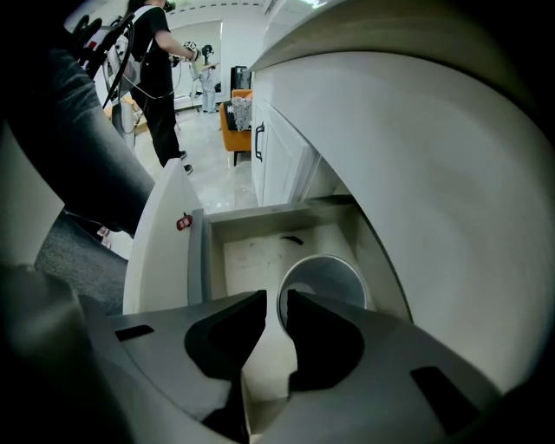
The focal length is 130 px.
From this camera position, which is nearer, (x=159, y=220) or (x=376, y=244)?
(x=159, y=220)

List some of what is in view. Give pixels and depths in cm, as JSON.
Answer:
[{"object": "grey cup", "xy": [323, 276], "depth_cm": 11.5}, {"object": "open drawer", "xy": [194, 264], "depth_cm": 10.4}]

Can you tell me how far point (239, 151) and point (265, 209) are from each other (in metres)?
1.130

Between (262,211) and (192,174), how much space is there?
1287mm

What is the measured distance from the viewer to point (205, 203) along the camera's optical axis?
906 millimetres

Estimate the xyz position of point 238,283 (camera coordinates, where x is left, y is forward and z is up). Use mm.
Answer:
(55, 174, -81)

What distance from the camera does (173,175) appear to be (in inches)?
3.69

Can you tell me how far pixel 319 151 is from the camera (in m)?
0.112

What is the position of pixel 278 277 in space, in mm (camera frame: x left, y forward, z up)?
(-3, 183, -75)

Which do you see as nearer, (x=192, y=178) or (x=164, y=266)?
(x=164, y=266)

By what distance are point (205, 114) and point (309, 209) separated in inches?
140.42

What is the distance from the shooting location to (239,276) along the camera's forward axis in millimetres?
179

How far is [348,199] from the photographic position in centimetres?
19.5

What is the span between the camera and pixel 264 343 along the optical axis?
5.46 inches

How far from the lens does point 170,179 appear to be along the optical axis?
9.0 centimetres

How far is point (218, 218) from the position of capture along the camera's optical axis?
154mm

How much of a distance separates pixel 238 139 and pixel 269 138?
2.842 feet

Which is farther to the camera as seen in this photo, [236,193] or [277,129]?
[236,193]
